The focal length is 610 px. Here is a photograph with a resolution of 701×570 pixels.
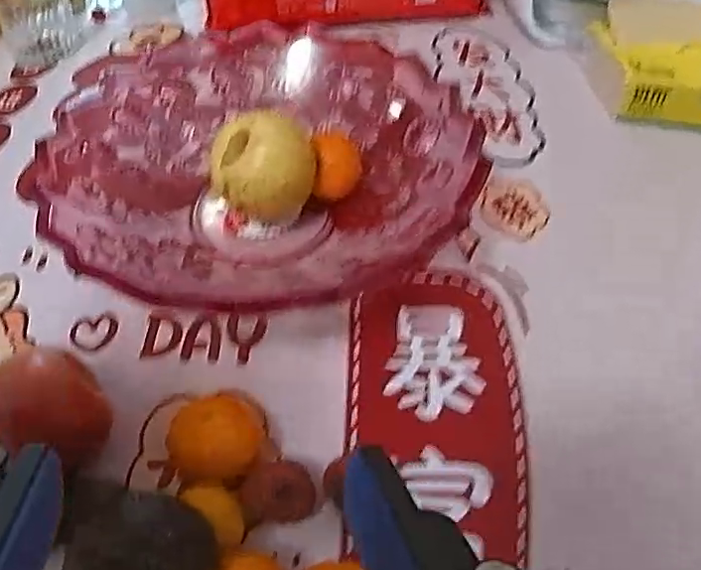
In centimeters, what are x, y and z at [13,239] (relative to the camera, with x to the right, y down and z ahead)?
(-23.7, -3.4, 38.1)

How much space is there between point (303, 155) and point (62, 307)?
6.93 inches

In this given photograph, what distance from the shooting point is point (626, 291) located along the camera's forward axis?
37.2 cm

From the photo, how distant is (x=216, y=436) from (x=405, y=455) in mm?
97

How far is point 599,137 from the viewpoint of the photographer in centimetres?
47.5

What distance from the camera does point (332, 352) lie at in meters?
0.334

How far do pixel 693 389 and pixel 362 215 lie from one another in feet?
0.787

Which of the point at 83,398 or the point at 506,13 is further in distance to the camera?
the point at 506,13

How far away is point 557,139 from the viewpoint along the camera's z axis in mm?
469

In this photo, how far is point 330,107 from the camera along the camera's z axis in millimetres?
438

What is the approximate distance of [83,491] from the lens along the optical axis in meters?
0.250

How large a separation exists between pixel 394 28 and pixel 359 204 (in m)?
0.277

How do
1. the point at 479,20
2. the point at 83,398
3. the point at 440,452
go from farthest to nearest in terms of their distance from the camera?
the point at 479,20
the point at 440,452
the point at 83,398

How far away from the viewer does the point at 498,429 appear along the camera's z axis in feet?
1.009

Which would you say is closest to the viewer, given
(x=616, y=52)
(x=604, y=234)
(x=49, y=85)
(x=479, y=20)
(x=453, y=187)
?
(x=453, y=187)

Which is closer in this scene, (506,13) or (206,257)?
(206,257)

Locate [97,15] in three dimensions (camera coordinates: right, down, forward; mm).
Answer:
(-274, -314, 602)

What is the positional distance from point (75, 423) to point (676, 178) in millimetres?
470

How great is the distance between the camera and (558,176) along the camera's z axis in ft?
1.441

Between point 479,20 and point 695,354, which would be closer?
point 695,354

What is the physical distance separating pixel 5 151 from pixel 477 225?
1.271ft

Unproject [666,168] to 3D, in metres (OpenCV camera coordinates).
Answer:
(0.272, -0.095, 0.456)

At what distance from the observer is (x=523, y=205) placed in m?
0.417
